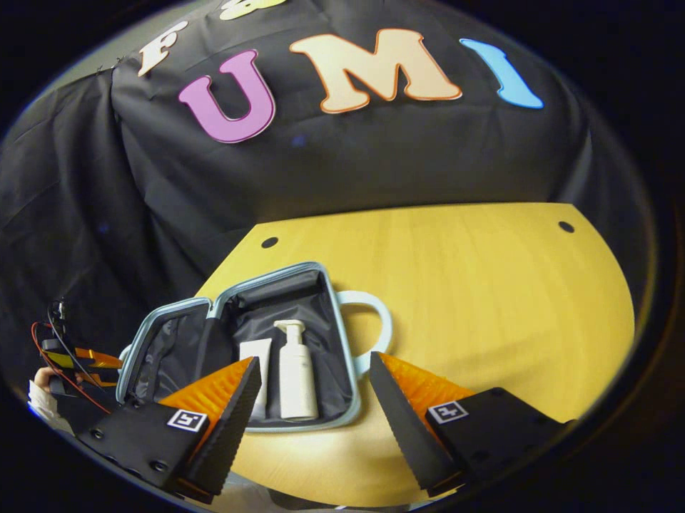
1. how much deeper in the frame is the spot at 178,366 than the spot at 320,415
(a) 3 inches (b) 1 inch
a
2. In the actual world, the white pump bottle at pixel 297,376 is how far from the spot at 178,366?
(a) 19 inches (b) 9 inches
b
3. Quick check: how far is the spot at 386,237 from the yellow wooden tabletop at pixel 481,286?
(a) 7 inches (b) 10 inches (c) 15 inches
b
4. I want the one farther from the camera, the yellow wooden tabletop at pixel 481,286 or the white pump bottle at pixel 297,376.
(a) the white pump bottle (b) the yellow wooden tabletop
b
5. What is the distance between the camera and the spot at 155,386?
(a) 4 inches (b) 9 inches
b
